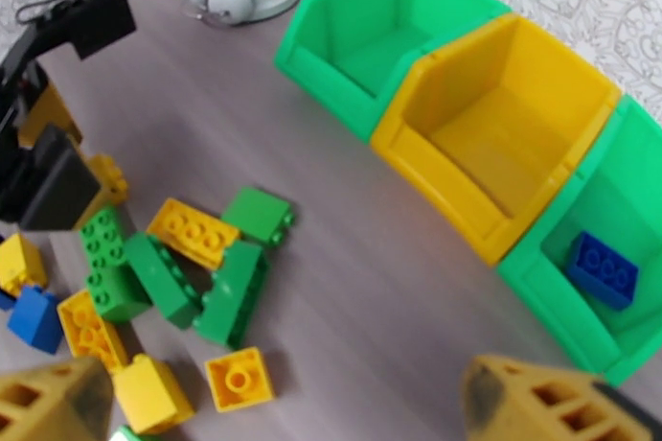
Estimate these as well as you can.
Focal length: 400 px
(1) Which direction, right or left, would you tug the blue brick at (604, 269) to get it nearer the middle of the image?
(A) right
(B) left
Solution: B
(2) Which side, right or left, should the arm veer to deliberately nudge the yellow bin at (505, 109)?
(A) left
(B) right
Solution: B
